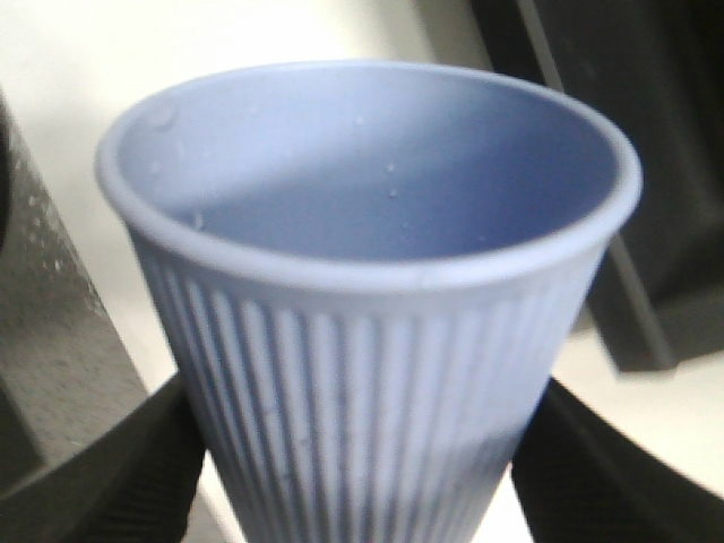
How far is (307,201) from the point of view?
0.127m

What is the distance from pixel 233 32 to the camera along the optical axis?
1.130 feet

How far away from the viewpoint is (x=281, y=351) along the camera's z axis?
0.218ft

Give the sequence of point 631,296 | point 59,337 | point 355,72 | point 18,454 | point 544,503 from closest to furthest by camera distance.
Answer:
point 544,503
point 355,72
point 631,296
point 18,454
point 59,337

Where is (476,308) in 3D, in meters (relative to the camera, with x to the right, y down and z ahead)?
(0.013, 0.006, 0.062)

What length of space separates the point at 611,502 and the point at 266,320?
0.173ft

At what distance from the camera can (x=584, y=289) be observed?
3.05 inches

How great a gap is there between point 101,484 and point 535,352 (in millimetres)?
61

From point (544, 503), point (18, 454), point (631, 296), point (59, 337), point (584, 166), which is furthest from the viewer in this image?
point (59, 337)

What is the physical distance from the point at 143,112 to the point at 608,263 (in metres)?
0.229

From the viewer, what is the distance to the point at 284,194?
124mm

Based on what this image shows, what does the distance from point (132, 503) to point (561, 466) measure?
64 millimetres

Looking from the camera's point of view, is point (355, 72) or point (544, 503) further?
point (355, 72)

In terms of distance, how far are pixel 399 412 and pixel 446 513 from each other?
28mm

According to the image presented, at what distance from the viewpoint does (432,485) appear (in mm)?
84

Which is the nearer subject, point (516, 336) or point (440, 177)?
point (516, 336)

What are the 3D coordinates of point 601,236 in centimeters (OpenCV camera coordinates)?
(3.0, -0.3, 6.8)

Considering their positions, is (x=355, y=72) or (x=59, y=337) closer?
(x=355, y=72)

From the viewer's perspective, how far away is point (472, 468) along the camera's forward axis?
0.252ft

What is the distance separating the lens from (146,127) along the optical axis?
0.099m

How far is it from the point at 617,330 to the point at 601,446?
20.7 centimetres

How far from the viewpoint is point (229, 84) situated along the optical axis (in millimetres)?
111

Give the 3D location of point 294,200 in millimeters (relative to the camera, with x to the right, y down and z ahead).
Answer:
(-14, -13, 126)
